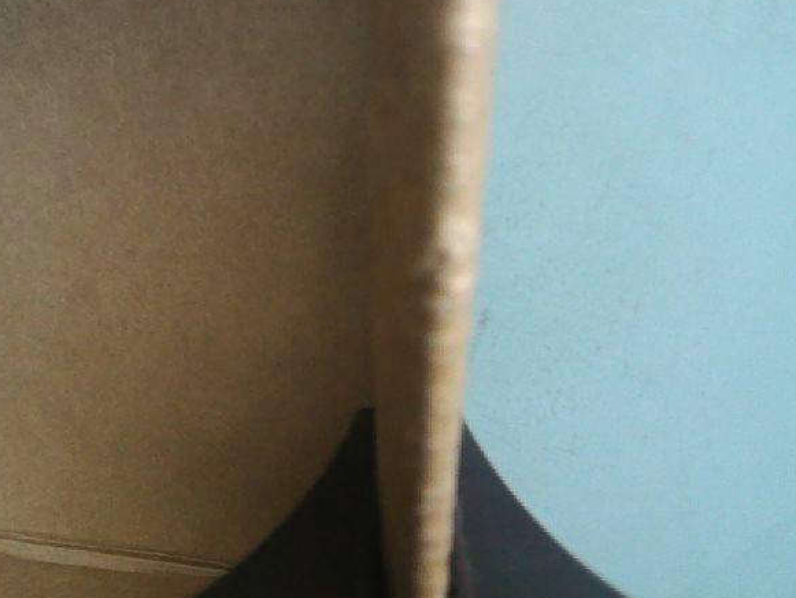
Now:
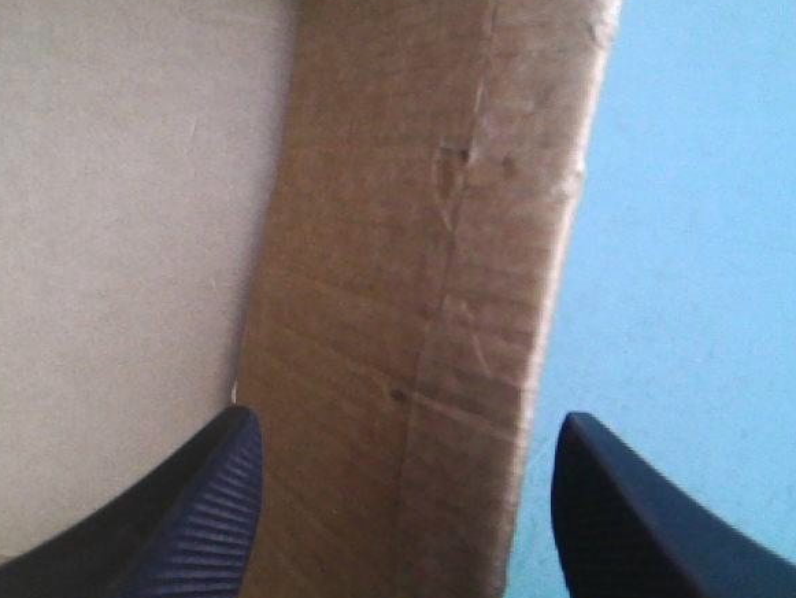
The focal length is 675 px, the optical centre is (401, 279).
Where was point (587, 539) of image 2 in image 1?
on the gripper
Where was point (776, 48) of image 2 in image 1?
out of view
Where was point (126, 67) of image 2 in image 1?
out of view
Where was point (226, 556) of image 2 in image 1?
on the gripper
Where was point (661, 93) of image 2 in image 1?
out of view
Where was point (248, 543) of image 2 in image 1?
on the gripper
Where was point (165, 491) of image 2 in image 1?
on the gripper
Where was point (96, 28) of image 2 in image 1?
out of view
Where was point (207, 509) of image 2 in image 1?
on the gripper
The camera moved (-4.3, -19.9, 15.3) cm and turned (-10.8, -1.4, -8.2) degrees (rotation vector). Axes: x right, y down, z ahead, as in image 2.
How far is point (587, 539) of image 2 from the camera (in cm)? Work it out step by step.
Match in image 1: it moves with the camera, so can't triangulate
Depth ≈ 10.3 cm
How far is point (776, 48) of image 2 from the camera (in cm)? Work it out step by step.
Match in image 1: out of view, so can't triangulate
Depth ≈ 21.8 cm
